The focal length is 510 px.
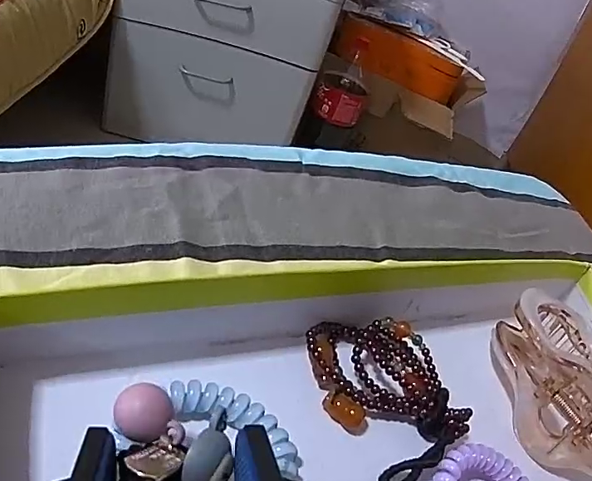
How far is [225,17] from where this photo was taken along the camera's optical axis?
81.7 centimetres

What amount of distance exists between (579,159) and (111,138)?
100.2cm

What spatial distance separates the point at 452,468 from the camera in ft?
0.499

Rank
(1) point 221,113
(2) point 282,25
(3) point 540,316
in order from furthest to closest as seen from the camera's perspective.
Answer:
(1) point 221,113, (2) point 282,25, (3) point 540,316

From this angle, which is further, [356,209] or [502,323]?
[356,209]

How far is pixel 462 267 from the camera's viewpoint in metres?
0.190

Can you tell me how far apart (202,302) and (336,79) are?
3.054 feet

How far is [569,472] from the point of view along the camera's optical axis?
181 mm

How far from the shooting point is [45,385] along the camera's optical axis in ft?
0.425

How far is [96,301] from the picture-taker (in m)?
0.128

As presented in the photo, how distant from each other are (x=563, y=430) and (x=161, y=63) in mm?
885

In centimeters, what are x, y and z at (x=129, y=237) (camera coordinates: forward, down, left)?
(18.1, -0.2, 6.1)

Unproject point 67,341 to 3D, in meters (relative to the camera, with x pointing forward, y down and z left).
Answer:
(0.131, 0.028, 0.063)

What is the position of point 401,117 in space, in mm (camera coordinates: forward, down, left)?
(1107, -274, -242)

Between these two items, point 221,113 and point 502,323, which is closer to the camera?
point 502,323

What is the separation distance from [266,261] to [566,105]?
1.191 meters

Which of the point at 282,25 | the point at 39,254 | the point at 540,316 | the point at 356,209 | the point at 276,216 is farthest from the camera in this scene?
the point at 282,25

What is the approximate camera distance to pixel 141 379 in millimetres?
143

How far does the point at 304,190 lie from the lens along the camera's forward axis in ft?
0.773

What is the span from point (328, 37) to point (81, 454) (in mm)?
847

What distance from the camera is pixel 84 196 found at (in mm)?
187

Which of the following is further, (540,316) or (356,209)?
(356,209)

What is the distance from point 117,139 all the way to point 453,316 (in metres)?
0.922
